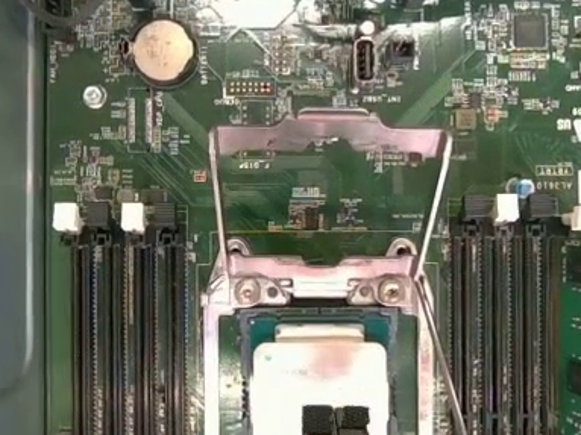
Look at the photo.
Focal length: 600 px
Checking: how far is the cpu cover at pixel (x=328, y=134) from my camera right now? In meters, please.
0.194 meters

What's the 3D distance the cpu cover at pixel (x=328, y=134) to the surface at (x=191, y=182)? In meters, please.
0.048 meters

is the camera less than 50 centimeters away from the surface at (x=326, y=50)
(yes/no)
yes

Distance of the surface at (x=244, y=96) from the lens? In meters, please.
0.200 meters

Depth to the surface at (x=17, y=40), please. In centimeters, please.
18.5 centimeters

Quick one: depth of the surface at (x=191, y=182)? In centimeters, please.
20.0 centimeters

